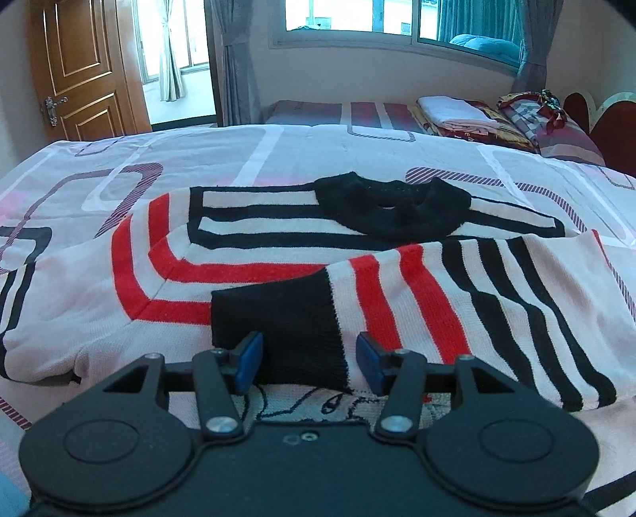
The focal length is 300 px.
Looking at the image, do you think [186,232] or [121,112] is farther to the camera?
[121,112]

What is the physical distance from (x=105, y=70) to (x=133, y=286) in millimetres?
2170

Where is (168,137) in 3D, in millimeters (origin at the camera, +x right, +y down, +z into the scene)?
(-255, -237, 441)

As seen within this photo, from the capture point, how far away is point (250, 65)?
1.445 metres

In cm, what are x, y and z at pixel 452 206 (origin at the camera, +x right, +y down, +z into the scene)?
(13.6, -6.3, 25.9)

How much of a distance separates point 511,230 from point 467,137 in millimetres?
1057

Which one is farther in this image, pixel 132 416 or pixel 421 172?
pixel 421 172

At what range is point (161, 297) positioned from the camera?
187mm

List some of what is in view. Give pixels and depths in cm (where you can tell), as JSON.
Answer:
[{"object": "small striped sweater", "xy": [254, 254], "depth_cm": 21.9}, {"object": "bedsheet", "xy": [278, 151], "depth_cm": 36.6}, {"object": "wooden door", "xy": [80, 71]}, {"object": "black collar", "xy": [392, 210], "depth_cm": 25.6}]

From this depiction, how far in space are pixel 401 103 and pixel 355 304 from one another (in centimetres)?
185.3

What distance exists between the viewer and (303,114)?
1.432 m

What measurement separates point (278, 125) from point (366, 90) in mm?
1467

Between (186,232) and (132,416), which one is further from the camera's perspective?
(186,232)

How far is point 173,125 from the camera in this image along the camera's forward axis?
2.879 metres

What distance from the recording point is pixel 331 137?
0.400 m

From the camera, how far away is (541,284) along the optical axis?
0.187 metres

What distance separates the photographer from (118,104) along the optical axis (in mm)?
1517

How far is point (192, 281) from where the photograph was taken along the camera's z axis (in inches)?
7.83
